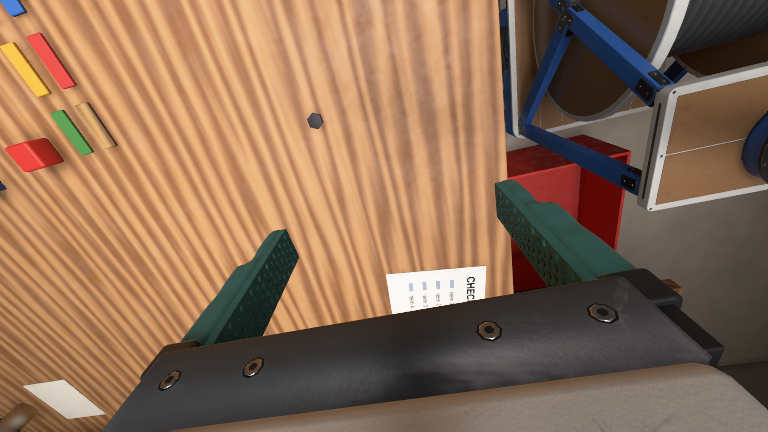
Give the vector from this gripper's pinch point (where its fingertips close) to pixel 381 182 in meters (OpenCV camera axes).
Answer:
(-0.009, -0.078, 0.480)

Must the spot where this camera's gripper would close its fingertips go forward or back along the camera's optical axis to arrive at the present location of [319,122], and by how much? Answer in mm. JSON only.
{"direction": "forward", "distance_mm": 413}

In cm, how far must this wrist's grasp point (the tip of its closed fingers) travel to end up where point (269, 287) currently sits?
6.6

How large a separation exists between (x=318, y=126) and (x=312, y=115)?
0.91 inches

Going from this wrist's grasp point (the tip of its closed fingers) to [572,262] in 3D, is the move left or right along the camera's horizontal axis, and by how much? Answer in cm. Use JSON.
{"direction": "right", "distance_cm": 5.2}

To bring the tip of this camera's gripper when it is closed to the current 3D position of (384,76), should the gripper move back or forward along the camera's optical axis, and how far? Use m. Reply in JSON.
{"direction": "forward", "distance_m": 0.381}

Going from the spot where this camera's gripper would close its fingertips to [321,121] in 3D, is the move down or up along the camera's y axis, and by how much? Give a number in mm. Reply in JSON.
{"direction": "up", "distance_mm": 191}

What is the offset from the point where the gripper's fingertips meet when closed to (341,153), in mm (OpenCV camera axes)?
(-93, -136, 451)

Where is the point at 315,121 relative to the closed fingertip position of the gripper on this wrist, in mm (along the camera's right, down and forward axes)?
(-139, -191, 411)

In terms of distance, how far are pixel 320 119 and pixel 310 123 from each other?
0.073ft

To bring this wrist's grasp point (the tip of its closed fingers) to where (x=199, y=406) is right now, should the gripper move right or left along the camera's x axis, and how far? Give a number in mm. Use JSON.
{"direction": "left", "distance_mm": 40}

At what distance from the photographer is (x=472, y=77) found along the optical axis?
531mm

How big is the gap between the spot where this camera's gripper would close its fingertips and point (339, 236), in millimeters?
562

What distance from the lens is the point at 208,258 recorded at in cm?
74.2

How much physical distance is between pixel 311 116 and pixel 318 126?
0.022 meters

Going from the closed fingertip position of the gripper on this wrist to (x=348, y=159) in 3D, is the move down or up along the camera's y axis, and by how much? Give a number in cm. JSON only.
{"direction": "up", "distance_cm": 12.5}

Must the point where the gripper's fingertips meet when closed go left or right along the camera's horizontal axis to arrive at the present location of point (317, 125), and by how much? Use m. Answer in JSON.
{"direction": "left", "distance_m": 0.136}

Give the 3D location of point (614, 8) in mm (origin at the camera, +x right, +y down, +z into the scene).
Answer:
(506, -455, 624)

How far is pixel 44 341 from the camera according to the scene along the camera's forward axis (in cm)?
91.1

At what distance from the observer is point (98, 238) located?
0.720 metres
